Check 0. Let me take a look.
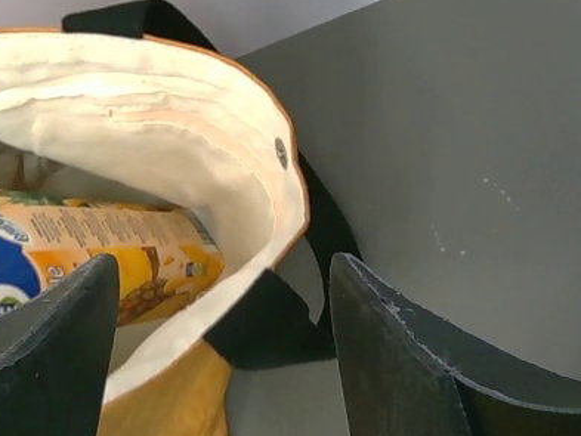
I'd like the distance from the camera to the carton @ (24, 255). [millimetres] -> About 268 mm.
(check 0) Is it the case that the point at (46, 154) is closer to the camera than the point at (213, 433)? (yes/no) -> Yes.
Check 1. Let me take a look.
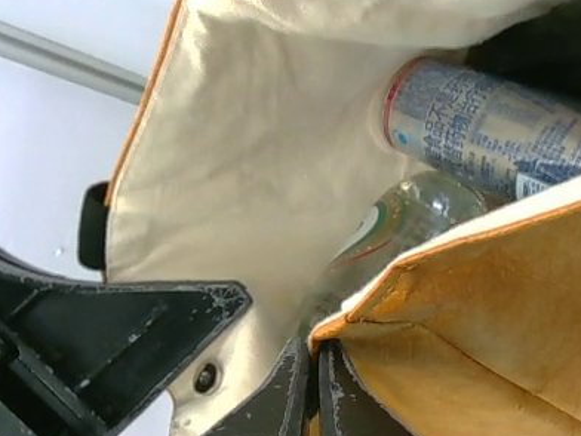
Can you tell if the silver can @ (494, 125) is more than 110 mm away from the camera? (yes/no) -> Yes.
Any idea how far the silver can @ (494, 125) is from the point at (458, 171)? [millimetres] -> About 28 mm.
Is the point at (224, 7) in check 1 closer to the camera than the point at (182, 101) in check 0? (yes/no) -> Yes.
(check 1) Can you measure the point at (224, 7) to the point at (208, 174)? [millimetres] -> About 70 mm.
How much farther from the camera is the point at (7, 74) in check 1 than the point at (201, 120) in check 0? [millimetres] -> 413 mm.
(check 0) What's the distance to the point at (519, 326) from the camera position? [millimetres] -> About 367 mm.
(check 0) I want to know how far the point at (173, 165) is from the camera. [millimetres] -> About 337 mm.
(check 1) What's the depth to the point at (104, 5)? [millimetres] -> About 551 mm.
